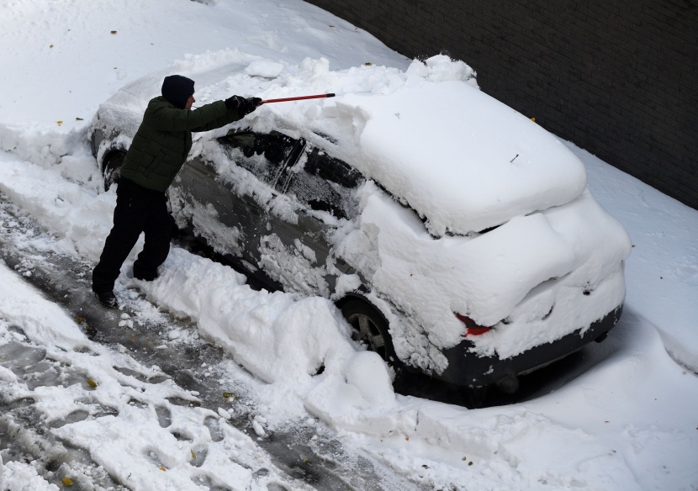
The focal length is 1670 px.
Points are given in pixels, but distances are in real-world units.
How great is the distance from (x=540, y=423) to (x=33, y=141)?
278 inches

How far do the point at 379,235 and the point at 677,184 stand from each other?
634cm

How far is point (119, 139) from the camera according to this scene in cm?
1374

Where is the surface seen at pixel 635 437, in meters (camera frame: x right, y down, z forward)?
(1.74, 1.17, 10.15)

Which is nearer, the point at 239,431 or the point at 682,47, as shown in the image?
the point at 239,431

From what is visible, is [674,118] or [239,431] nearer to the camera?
[239,431]

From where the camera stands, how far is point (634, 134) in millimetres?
16562

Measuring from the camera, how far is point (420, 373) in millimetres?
10977

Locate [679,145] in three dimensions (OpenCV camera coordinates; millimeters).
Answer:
(3157, -959, 15922)

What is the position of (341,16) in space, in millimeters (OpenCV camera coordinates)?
(-91, -2905, 21156)

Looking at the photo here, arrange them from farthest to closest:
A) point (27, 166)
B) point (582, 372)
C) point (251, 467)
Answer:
point (27, 166), point (582, 372), point (251, 467)

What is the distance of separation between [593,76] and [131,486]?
359 inches

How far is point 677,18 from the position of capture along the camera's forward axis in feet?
50.3

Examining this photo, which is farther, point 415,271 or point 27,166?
point 27,166

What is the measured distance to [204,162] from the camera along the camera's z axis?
41.6ft

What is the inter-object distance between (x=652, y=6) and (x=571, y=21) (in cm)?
138

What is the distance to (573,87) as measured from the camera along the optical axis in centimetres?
1722

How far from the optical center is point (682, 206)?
16031mm

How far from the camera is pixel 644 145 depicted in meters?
16.5

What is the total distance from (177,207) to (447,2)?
6.49 m

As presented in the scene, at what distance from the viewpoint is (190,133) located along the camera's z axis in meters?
11.9

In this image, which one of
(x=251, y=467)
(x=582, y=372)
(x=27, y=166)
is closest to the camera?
(x=251, y=467)

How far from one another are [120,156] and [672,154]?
17.9 feet
